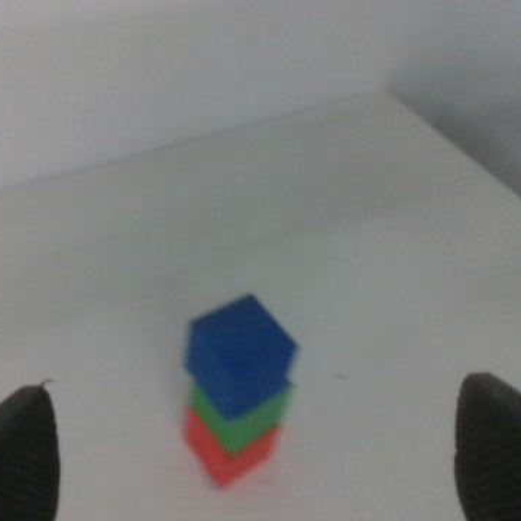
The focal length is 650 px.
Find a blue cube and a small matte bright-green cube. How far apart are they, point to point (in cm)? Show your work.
Blue cube: pixel (242, 348), depth ≈ 40.7 cm
Small matte bright-green cube: pixel (236, 431), depth ≈ 43.9 cm
Gap across the image ≈ 6.0 cm
Depth gap = 43.9 − 40.7 = 3.2 cm
Total distance = √(gap across the image² + depth gap²) = √(6.0² + 3.2²) = 6.8 cm
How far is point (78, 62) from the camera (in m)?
0.639
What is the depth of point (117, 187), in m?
0.705
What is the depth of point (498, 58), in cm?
93.9
